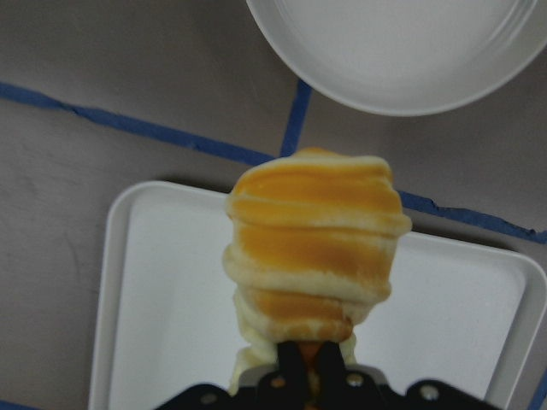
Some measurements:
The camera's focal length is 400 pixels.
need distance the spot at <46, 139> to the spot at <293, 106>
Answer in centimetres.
approx. 16.4 centimeters
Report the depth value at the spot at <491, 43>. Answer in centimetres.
approx. 23.8 centimeters
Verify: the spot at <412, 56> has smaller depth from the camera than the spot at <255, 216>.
no
